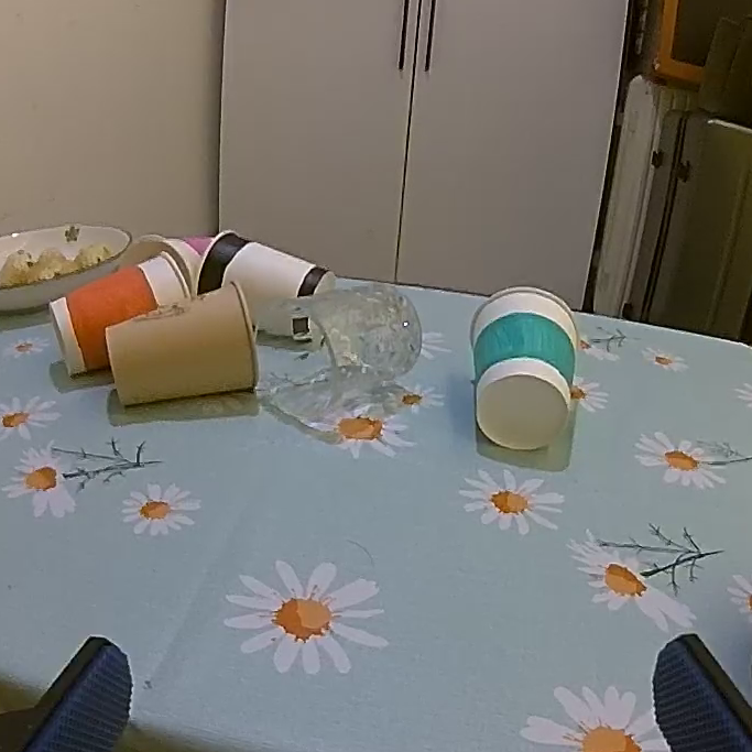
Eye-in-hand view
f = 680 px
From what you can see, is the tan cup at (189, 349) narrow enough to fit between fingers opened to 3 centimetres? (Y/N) N
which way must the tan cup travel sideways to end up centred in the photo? right
